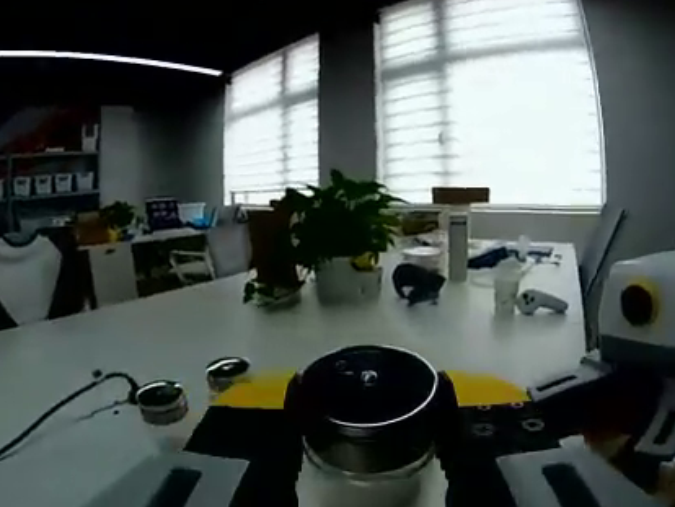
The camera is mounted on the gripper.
### Between pixel [623, 359] and pixel [550, 69], what's the distance?
A) 2.33 metres
B) 1.25 metres
A)

### Between pixel [551, 201] and pixel [543, 51], what's the distance?
A) 1.04 metres
B) 0.51 metres
C) 2.10 metres
D) 0.25 metres
A)

### Between pixel [432, 225] and pixel [550, 145], what's the distance?
A) 0.97 metres
B) 2.47 metres
C) 1.55 metres
A)

### Which lies at a shorter distance from the camera: pixel [623, 359] or pixel [550, 69]?
A) pixel [550, 69]
B) pixel [623, 359]
B)

### How far away does pixel [543, 51] sit from the point where this was shot?
A) 1.13 metres
B) 1.67 metres
C) 0.76 metres
B)

### quick q: pixel [551, 201] farther from cam than pixel [408, 171]?
A) Yes
B) No
B)

### Depth to pixel [550, 145], please.
A) 0.88 metres
B) 3.73 metres
C) 0.43 metres
D) 1.81 metres
D)

### Guess how far pixel [432, 225] is from the lens.
A) 0.90 metres
B) 0.20 metres
C) 0.42 metres
D) 1.93 metres
D)

